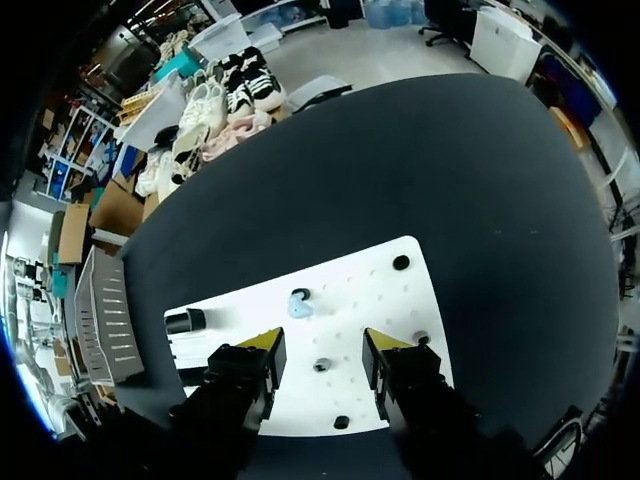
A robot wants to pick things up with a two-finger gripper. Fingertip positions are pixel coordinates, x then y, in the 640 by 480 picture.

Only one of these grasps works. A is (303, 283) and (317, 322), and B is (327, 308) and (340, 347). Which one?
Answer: A

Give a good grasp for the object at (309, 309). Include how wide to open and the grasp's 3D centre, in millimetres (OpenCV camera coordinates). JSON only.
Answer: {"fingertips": [[293, 320], [323, 290]], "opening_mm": 35, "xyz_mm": [-13, 42, 158]}

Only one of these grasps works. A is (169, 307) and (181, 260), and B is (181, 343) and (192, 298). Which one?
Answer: B

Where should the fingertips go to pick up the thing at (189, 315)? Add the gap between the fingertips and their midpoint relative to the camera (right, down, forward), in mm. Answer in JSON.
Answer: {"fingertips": [[187, 302], [195, 340]], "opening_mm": 43, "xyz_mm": [-144, 77, 186]}

